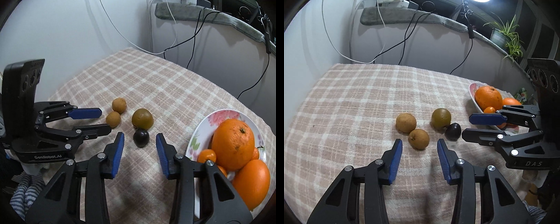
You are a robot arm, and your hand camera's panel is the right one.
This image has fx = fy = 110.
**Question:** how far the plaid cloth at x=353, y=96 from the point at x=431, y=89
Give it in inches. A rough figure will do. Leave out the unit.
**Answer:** 7

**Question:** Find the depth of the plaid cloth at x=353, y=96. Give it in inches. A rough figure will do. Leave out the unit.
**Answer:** 7

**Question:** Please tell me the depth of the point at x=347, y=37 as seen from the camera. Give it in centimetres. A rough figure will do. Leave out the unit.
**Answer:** 26

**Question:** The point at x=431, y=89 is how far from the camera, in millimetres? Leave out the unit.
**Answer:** 237

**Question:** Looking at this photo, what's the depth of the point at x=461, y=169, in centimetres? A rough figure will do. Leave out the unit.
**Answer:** 7

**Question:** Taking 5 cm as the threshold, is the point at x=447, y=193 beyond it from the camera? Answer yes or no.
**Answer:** Yes.

